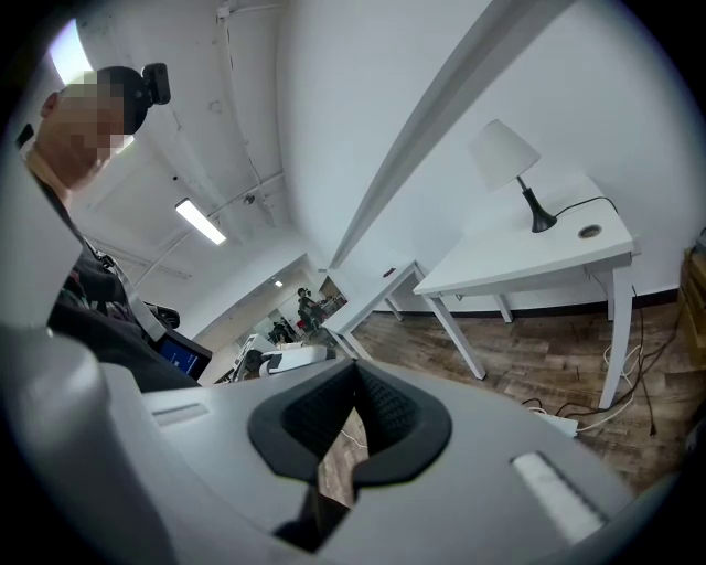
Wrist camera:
The spot at pixel (356,321) lies at roughly 1.2 metres from the camera.
The spot at pixel (400,339) sits 1.9 metres from the camera.
The spot at pixel (271,222) lies at roughly 3.4 metres from the camera.
In the real scene, the spot at pixel (356,321) and the spot at pixel (271,222) are separated by 3.3 metres, point to point.
